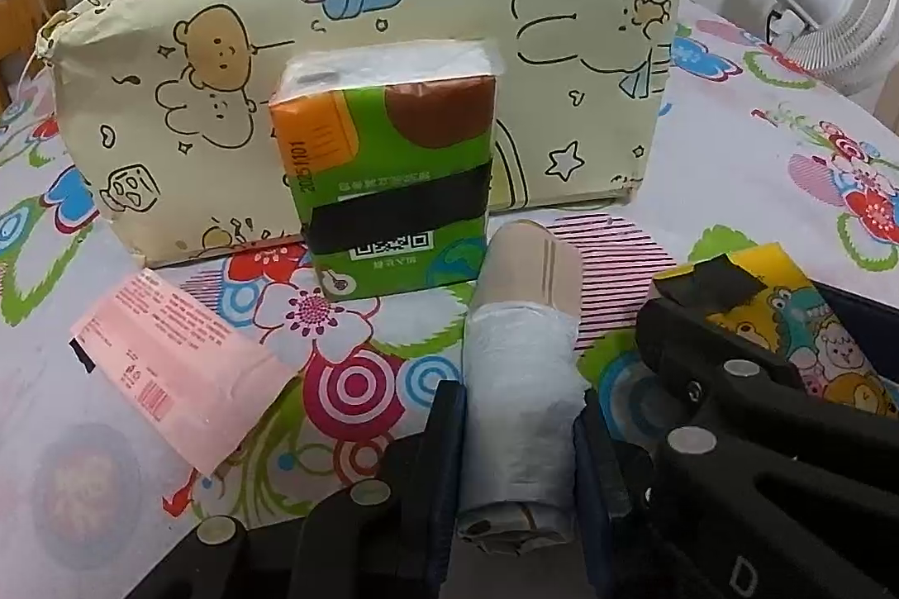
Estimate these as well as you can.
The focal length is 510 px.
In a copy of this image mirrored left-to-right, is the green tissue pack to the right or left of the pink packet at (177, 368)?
left

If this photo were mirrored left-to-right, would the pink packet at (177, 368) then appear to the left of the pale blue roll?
no

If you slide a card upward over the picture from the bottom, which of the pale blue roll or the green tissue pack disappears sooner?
the pale blue roll

